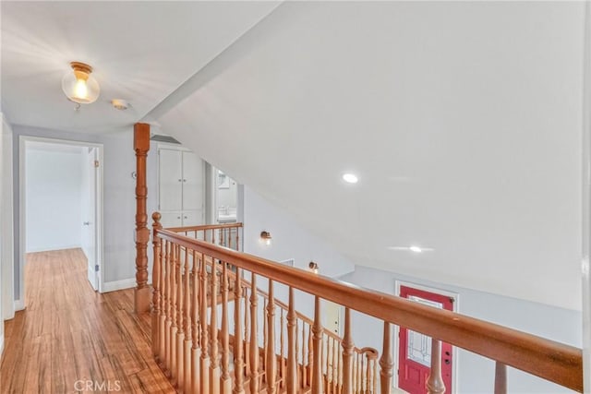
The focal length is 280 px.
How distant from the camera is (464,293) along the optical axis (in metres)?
4.02

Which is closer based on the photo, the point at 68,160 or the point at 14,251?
the point at 14,251

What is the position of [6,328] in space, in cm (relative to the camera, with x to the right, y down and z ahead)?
(-272, 123, 263)

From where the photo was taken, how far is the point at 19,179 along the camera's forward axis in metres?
3.08

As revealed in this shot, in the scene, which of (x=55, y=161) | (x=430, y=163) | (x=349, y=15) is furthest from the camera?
(x=55, y=161)

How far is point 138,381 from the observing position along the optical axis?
1894 millimetres

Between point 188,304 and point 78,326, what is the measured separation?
5.91ft

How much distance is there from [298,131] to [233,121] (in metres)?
0.65

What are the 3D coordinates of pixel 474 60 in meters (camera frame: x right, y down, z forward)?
(0.86, -0.66, 1.35)

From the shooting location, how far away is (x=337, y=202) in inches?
124

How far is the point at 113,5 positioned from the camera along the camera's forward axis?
1210 mm

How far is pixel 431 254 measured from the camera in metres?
3.35

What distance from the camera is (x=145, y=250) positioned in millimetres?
3033

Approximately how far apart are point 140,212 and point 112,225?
1.05 meters

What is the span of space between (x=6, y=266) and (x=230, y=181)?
379 centimetres

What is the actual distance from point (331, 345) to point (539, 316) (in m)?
2.58

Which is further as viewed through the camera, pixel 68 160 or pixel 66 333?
pixel 68 160

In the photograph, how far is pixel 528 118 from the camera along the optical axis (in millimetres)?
1473

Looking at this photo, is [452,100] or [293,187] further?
[293,187]

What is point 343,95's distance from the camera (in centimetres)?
180

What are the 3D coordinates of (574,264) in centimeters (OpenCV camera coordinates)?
(237, 57, 237)

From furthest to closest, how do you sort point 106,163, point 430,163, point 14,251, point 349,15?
1. point 106,163
2. point 14,251
3. point 430,163
4. point 349,15

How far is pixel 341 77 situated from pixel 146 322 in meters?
2.87
